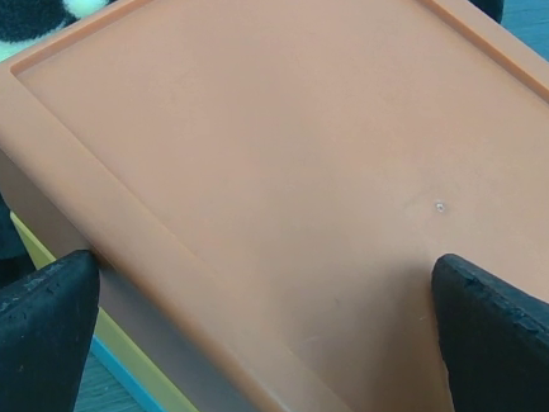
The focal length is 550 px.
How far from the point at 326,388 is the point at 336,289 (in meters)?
0.025

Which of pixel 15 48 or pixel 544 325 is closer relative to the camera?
pixel 544 325

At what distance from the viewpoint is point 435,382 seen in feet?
0.437

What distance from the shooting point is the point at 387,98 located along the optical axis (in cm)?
17.0

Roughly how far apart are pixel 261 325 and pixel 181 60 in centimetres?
8.3

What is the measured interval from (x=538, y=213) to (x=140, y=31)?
0.431ft

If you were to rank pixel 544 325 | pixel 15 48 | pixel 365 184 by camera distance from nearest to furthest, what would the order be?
pixel 544 325, pixel 365 184, pixel 15 48

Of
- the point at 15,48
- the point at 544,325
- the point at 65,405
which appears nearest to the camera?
the point at 544,325

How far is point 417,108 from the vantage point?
171 mm

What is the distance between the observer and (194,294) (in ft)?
0.420

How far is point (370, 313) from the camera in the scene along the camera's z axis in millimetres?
138

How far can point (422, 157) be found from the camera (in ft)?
0.533

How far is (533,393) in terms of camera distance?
0.300 ft

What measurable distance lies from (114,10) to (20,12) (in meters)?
0.059

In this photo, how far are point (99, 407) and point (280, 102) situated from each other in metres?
0.235

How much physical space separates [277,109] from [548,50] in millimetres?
481

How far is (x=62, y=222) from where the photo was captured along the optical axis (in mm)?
143

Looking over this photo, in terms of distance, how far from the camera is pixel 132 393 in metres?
0.317

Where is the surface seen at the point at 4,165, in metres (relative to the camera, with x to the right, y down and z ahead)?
(-0.076, -0.011, 0.152)

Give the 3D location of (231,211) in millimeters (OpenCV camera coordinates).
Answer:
(-11, 1, 144)

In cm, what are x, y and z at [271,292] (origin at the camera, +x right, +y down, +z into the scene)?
(-0.1, 2.1, 13.5)

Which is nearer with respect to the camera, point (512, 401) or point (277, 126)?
point (512, 401)
